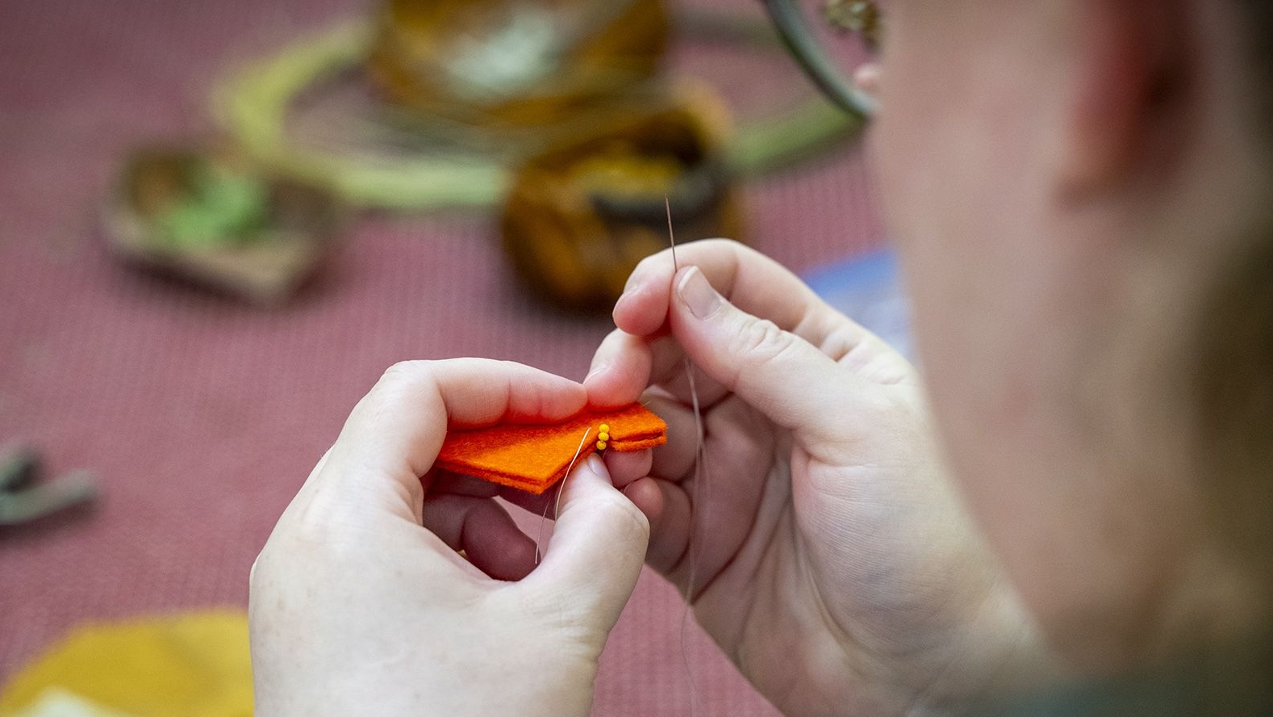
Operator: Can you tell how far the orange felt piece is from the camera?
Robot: 21.2 inches.
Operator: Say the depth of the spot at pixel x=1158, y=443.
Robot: 14.2 inches.
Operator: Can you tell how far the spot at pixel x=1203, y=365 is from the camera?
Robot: 13.7 inches.
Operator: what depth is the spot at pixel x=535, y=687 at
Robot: 18.4 inches.
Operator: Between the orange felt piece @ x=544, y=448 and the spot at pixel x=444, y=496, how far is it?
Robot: 1.3 inches.
